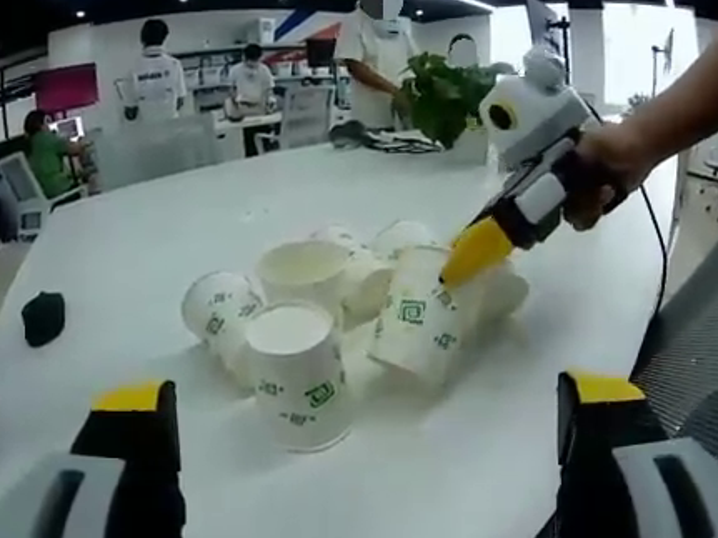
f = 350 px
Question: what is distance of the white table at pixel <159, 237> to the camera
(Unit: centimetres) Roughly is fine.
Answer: 55 centimetres

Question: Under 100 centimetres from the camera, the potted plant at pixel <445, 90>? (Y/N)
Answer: Y

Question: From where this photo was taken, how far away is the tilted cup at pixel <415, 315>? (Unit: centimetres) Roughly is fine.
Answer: 22 centimetres

